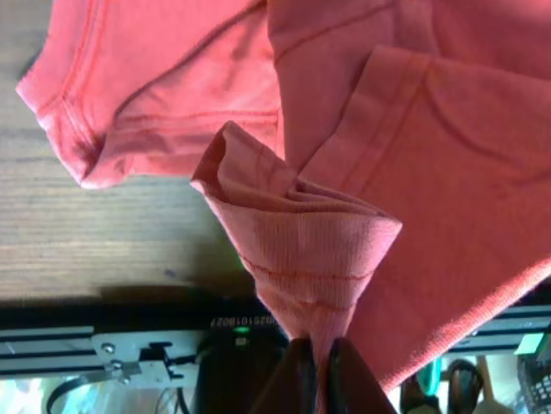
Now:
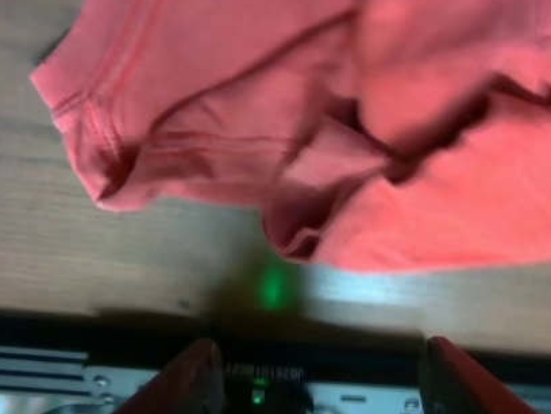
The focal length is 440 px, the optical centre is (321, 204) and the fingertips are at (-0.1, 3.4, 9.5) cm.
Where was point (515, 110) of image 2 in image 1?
[391, 64]
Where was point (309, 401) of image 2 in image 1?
[285, 339]
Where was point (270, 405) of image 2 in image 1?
[252, 347]
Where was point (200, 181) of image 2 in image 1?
[159, 155]
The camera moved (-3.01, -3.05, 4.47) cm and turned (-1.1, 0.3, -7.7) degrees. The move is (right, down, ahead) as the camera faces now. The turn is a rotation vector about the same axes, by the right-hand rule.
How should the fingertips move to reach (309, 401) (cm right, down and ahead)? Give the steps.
Match in image 1: (285, 339)
Lens distortion: small
Without the rotation = (285, 339) rotated by (1.1, -0.3, 7.7) degrees = (266, 324)
Shift in y = 324 − 401 = -77 px
Pixels from centre = 324 − 204 = 120 px
Depth = (focal length × move down − pixels from centre × move ahead) ÷ shift = (440 × (-3.05) − 120 × 4.47) ÷ (-77) = (-1342 − 536.4) ÷ (-77) = -1878.4 ÷ (-77) = 24.4 cm
Right of the camera = (x − centre x) × depth ÷ focal length = (309 − 321) × 24.4 ÷ 440 = -0.7 cm
Down from the camera = (y − centre y) × depth ÷ focal length = (401 − 204) × 24.4 ÷ 440 = 10.9 cm
Offset = (right, down, depth) − fingertips = (-0.7, 10.9, 24.4) − (-0.1, 3.4, 9.5) = (-0.6, 7.5, 14.9) cm
Between the fingers? no
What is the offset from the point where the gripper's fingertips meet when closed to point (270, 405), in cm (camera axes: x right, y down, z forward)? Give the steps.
Match in image 1: (252, 347)
Lens distortion: small
Without the rotation = (252, 347) rotated by (1.1, -0.3, 7.7) degrees = (232, 327)
Shift in y = 327 − 405 = -78 px
Pixels from centre = 327 − 204 = 123 px
Depth = (focal length × move down − pixels from centre × move ahead) ÷ shift = (440 × (-3.05) − 123 × 4.47) ÷ (-78) = (-1342 − 549.81) ÷ (-78) = -1891.81 ÷ (-78) = 24.3 cm
Right of the camera = (x − centre x) × depth ÷ focal length = (270 − 321) × 24.3 ÷ 440 = -2.8 cm
Down from the camera = (y − centre y) × depth ÷ focal length = (405 − 204) × 24.3 ÷ 440 = 11.1 cm
Offset = (right, down, depth) − fingertips = (-2.8, 11.1, 24.3) − (-0.1, 3.4, 9.5) = (-2.7, 7.7, 14.8) cm
Between the fingers? no
